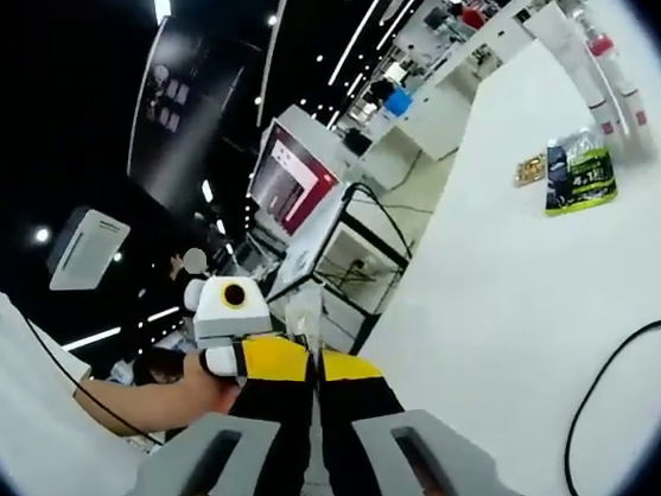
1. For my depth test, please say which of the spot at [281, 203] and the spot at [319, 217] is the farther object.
The spot at [281, 203].
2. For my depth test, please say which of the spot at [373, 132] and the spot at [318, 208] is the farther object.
The spot at [373, 132].
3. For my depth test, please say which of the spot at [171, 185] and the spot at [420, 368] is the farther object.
The spot at [171, 185].
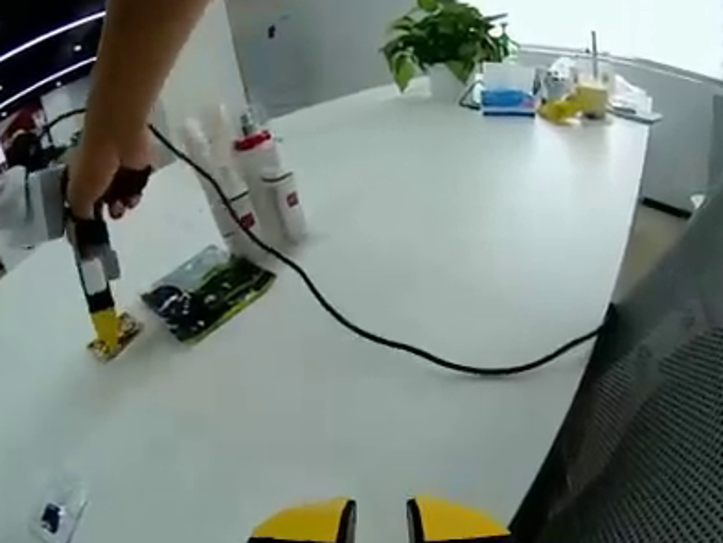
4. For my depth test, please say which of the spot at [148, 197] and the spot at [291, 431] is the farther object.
The spot at [148, 197].
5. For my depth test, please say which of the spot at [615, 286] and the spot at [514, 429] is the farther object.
The spot at [615, 286].
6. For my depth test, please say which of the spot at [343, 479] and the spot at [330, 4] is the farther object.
The spot at [330, 4].
